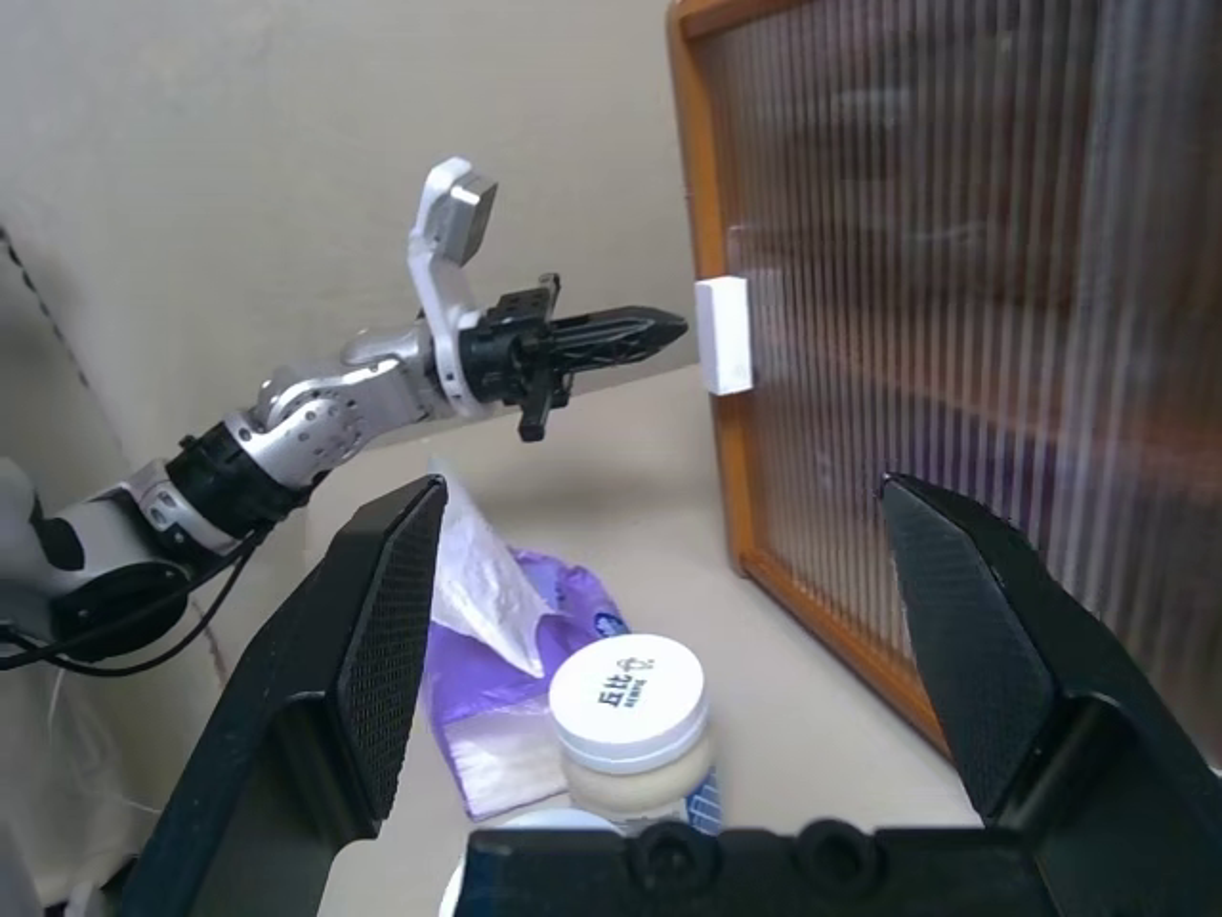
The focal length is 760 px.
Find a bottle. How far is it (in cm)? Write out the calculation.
Pixel: (631, 705)
Opposite edges: (563, 747), (709, 728)
Apparent size = √((709 - 563)² + (747 - 728)²) = 147 px
Real size ≈ 5.1 cm
Depth = focal length · real size / apparent size = 760 · 5.1 / 147 = 26.4 cm
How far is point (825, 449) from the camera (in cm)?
32.6
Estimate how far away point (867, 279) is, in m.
0.268
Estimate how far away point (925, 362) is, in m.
0.251
